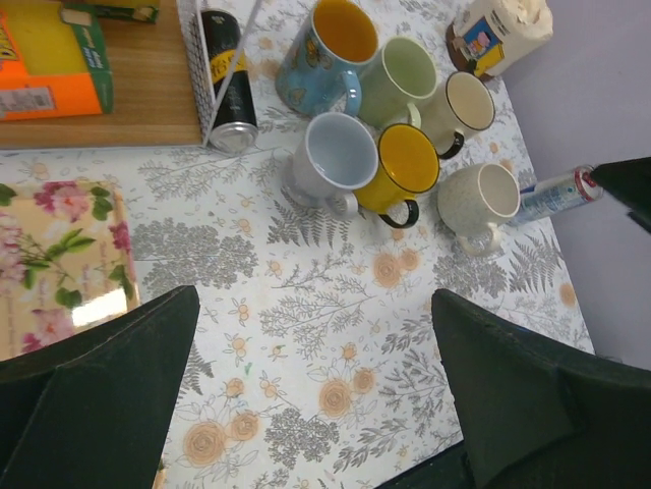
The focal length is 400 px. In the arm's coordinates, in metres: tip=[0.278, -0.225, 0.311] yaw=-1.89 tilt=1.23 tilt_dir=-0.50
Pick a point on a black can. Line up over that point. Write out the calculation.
Black can: pixel (234, 132)
Spot straight below the gripper: (184, 343)
Gap right in the image ~ 0.020 m
Gap up in the image ~ 0.214 m
Image right, in the arm's axes = (cos(yaw), sin(yaw)) = (cos(-1.89), sin(-1.89)) = (-0.314, -0.949)
Image up, in the arm's axes = (-sin(yaw), cos(yaw)) = (0.949, -0.314)
Move = gap right * image right + gap up * image up = 0.020 * (-0.314, -0.949) + 0.214 * (0.949, -0.314) = (0.197, -0.086) m
Target = tip + move = (0.278, -0.225) + (0.197, -0.086) = (0.475, -0.311) m
Distance to move = sqrt(0.197**2 + (-0.086)**2) = 0.215 m
Lined up to begin with (within 0.02 m)? 0.215 >= 0.02, so no
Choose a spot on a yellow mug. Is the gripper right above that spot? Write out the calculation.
Yellow mug: pixel (408, 172)
Spot straight below the gripper: (184, 343)
Gap right in the image ~ 0.248 m
Gap up in the image ~ 0.222 m
Image right, in the arm's axes = (cos(yaw), sin(yaw)) = (cos(-1.89), sin(-1.89)) = (-0.314, -0.949)
Image up, in the arm's axes = (-sin(yaw), cos(yaw)) = (0.949, -0.314)
Move = gap right * image right + gap up * image up = 0.248 * (-0.314, -0.949) + 0.222 * (0.949, -0.314) = (0.133, -0.305) m
Target = tip + move = (0.278, -0.225) + (0.133, -0.305) = (0.411, -0.530) m
Distance to move = sqrt(0.133**2 + (-0.305)**2) = 0.333 m
Lined up (within 0.02 m)? 0.333 >= 0.02, so no
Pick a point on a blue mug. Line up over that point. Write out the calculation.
Blue mug: pixel (336, 20)
Spot straight below the gripper: (184, 343)
Gap right in the image ~ 0.109 m
Gap up in the image ~ 0.352 m
Image right, in the arm's axes = (cos(yaw), sin(yaw)) = (cos(-1.89), sin(-1.89)) = (-0.314, -0.949)
Image up, in the arm's axes = (-sin(yaw), cos(yaw)) = (0.949, -0.314)
Move = gap right * image right + gap up * image up = 0.109 * (-0.314, -0.949) + 0.352 * (0.949, -0.314) = (0.300, -0.214) m
Target = tip + move = (0.278, -0.225) + (0.300, -0.214) = (0.578, -0.439) m
Distance to move = sqrt(0.300**2 + (-0.214)**2) = 0.369 m
Lined up to begin with (within 0.02 m)? 0.369 >= 0.02, so no
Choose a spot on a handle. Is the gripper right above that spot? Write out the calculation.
Handle: pixel (412, 206)
Spot straight below the gripper: (184, 343)
Gap right in the image ~ 0.223 m
Gap up in the image ~ 0.158 m
Image right, in the arm's axes = (cos(yaw), sin(yaw)) = (cos(-1.89), sin(-1.89)) = (-0.314, -0.949)
Image up, in the arm's axes = (-sin(yaw), cos(yaw)) = (0.949, -0.314)
Move = gap right * image right + gap up * image up = 0.223 * (-0.314, -0.949) + 0.158 * (0.949, -0.314) = (0.080, -0.261) m
Target = tip + move = (0.278, -0.225) + (0.080, -0.261) = (0.358, -0.486) m
Distance to move = sqrt(0.080**2 + (-0.261)**2) = 0.273 m
Lined up (within 0.02 m)? 0.273 >= 0.02, so no
